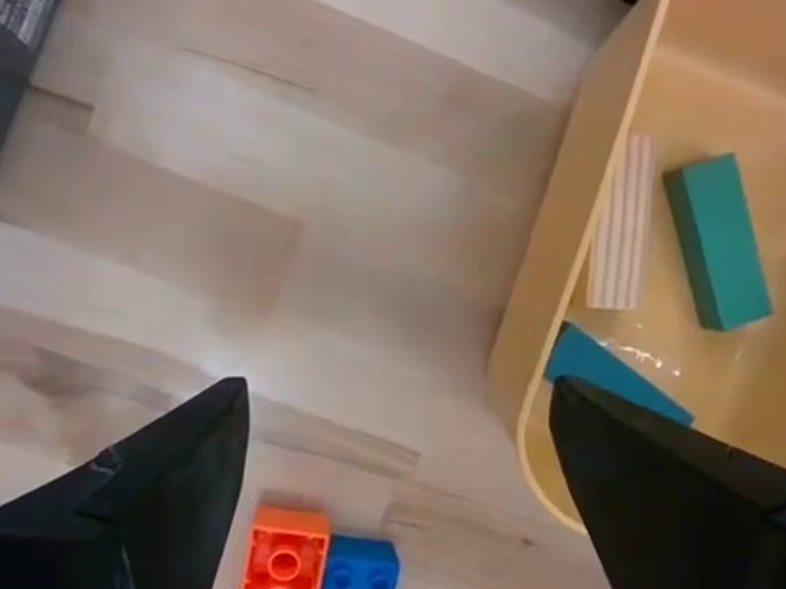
To help someone find the wooden block @ (x=616, y=255), should I tell them to look right of the red block @ (x=286, y=555) in the image?
A: no B: yes
B
Sweeping the red block @ (x=286, y=555) farther from the green block @ (x=704, y=192): fingers go on which side of the red block @ (x=286, y=555), right or left, in the camera view?
A: right B: left
A
